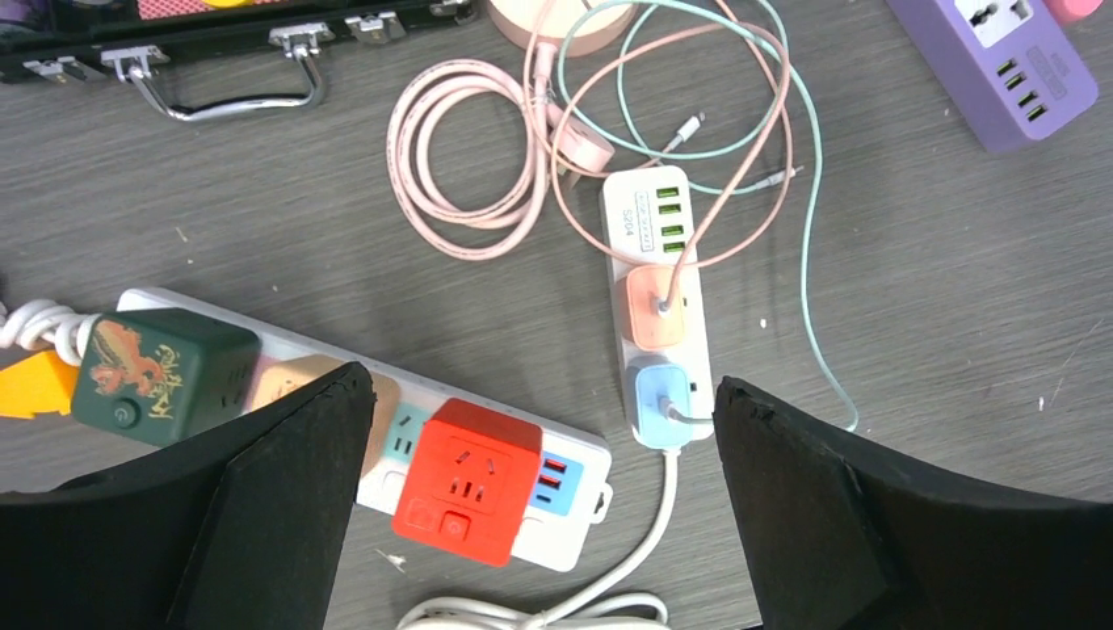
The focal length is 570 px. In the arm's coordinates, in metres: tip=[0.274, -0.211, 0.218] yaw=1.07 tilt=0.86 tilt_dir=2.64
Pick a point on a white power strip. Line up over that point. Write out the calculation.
White power strip: pixel (566, 511)
Spot straight below the gripper: (548, 343)
Offset right in the picture ≈ 0.011 m
Offset up in the picture ≈ -0.097 m
Picture right, in the arm's axes = (cos(yaw), sin(yaw)) = (cos(1.07), sin(1.07)) = (0.480, 0.877)
Picture up, in the arm's axes = (-sin(yaw), cos(yaw)) = (-0.877, 0.480)
Move = offset right · picture right + offset up · picture up = 0.011 · (0.480, 0.877) + (-0.097) · (-0.877, 0.480) = (0.090, -0.037) m
Target = tip + move = (0.274, -0.211) + (0.090, -0.037) = (0.364, -0.248) m
Length of the move = √(0.090² + (-0.037)²) = 0.097 m
Lined up before moving (within 0.02 m)? 0.097 ≥ 0.02, so no
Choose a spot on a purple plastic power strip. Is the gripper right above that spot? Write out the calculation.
Purple plastic power strip: pixel (1017, 82)
Spot straight below the gripper: (548, 343)
Offset right in the picture ≈ 0.267 m
Offset up in the picture ≈ 0.151 m
Picture right, in the arm's axes = (cos(yaw), sin(yaw)) = (cos(1.07), sin(1.07)) = (0.480, 0.877)
Picture up, in the arm's axes = (-sin(yaw), cos(yaw)) = (-0.877, 0.480)
Move = offset right · picture right + offset up · picture up = 0.267 · (0.480, 0.877) + 0.151 · (-0.877, 0.480) = (-0.004, 0.307) m
Target = tip + move = (0.274, -0.211) + (-0.004, 0.307) = (0.270, 0.096) m
Length of the move = √((-0.004)² + 0.307²) = 0.307 m
Lined up (within 0.02 m)? 0.307 ≥ 0.02, so no
